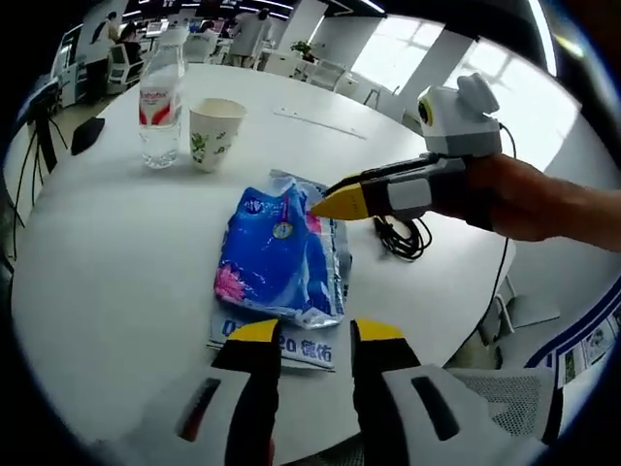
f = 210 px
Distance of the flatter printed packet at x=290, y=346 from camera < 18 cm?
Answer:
yes
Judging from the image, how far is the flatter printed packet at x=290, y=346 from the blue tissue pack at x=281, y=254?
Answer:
7.5 cm
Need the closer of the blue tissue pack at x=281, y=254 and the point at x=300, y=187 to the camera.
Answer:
the blue tissue pack at x=281, y=254
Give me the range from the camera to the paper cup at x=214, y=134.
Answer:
18.4 cm
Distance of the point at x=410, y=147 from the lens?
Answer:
82.0 cm
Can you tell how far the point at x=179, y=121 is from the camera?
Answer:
17.7 cm
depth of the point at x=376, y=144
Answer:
57.6 cm
